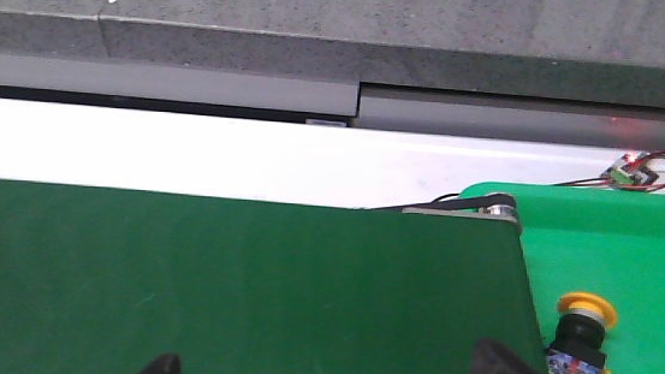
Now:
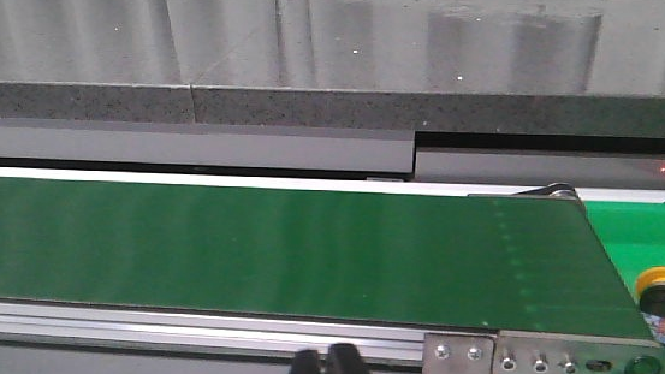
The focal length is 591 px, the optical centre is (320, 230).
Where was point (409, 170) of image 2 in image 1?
[352, 113]
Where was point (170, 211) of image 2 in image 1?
[80, 231]
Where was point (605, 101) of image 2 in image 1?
[564, 64]
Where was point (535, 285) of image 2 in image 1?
[456, 355]
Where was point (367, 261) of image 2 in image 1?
[292, 316]
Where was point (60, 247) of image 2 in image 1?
out of view
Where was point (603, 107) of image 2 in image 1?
[561, 70]
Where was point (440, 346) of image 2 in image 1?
out of view
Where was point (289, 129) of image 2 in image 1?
[219, 68]
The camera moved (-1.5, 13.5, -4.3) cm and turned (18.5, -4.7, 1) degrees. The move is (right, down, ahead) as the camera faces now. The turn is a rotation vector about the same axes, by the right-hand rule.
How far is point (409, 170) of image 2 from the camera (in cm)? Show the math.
In image 1: (352, 113)
Lens distortion: small
With the camera's turn undone = (352, 113) rotated by (-18.5, 4.7, -1) degrees = (400, 305)
Parallax in y = 305 − 170 = 135 px
Pixels from centre = 305 − 230 = 75 px
Depth = (focal length × move down − pixels from centre × move ahead) ÷ parallax = (591 × 13.5 − 75 × (-4.3)) ÷ 135 = (7978.5 − (-322.5)) ÷ 135 = 8301 ÷ 135 = 61.5 cm
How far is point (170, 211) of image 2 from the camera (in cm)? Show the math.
In image 1: (80, 231)
Lens distortion: small
With the camera's turn undone = (80, 231) rotated by (-18.5, 4.7, -1) degrees = (125, 430)
Parallax in y = 430 − 211 = 219 px
Pixels from centre = 430 − 230 = 200 px
Depth = (focal length × move down − pixels from centre × move ahead) ÷ parallax = (591 × 13.5 − 200 × (-4.3)) ÷ 219 = (7978.5 − (-860)) ÷ 219 = 8838.5 ÷ 219 = 40.4 cm
